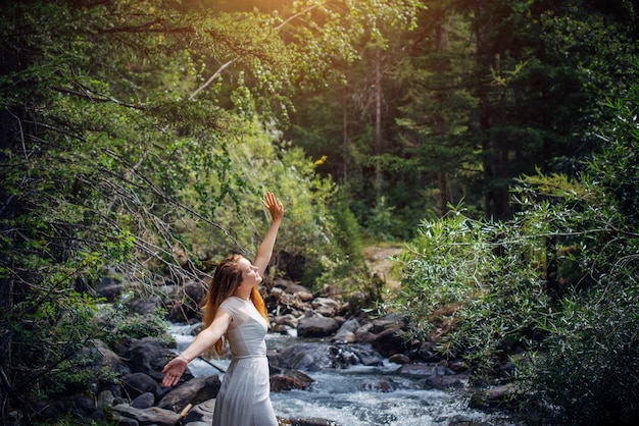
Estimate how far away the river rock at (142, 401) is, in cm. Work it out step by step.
Endpoints: (130, 405), (154, 397)
Actual size ≈ 34.2 cm
Size in the image = sqrt((154 - 130)^2 + (405 - 397)^2) = 25 px
Focal length ≈ 650 px
Distance = focal length * actual size / size in the image = 650 * 34.2 / 25 = 889.2 cm
